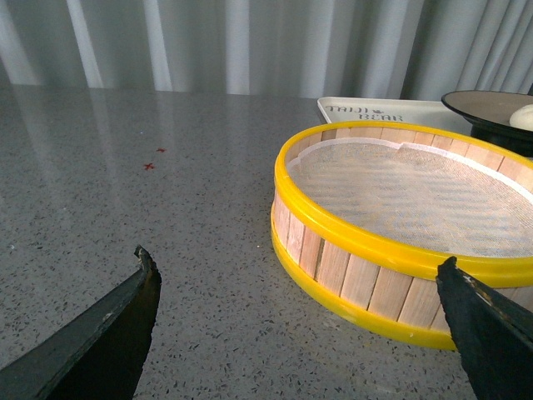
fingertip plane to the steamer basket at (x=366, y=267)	6.8 centimeters
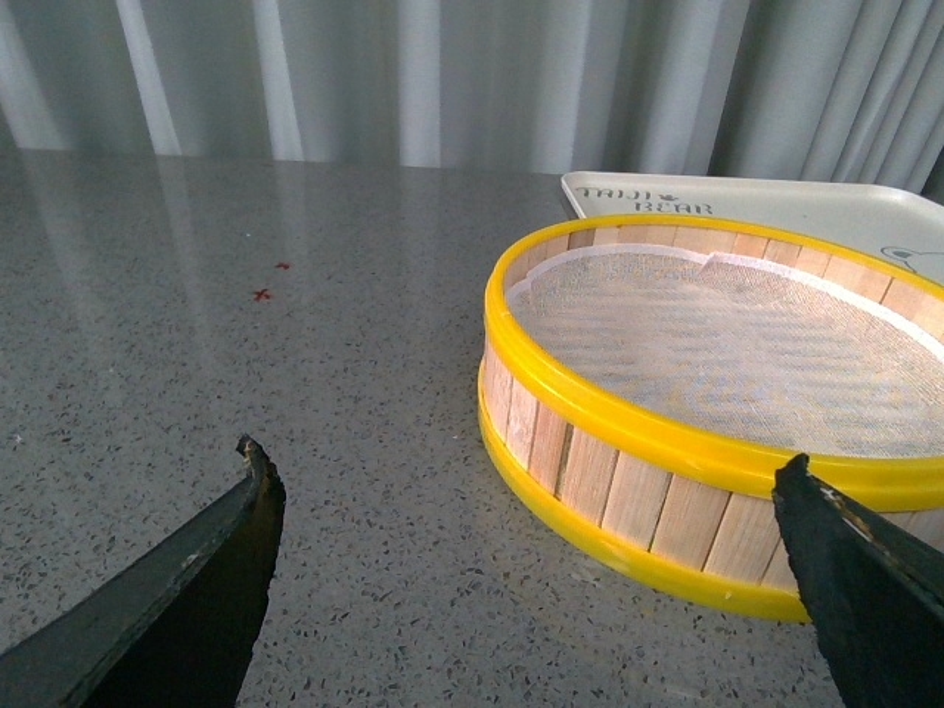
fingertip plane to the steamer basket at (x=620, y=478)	7.2 centimeters
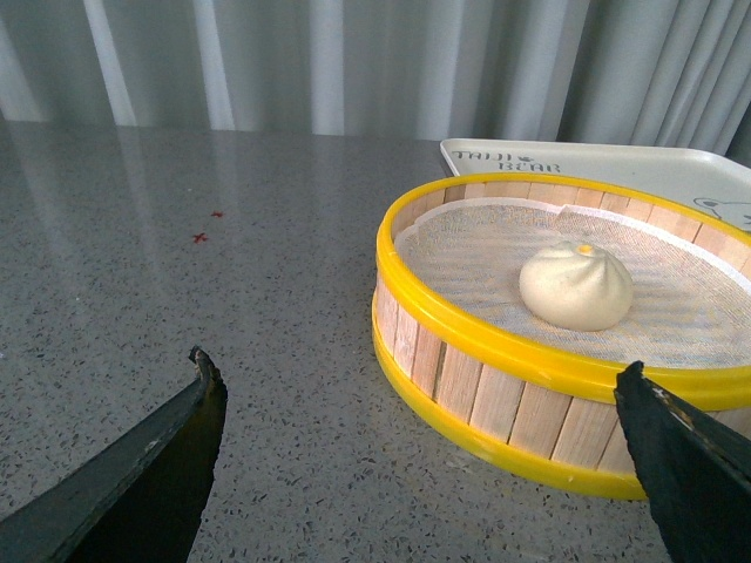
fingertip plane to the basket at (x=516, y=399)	6.2 centimeters
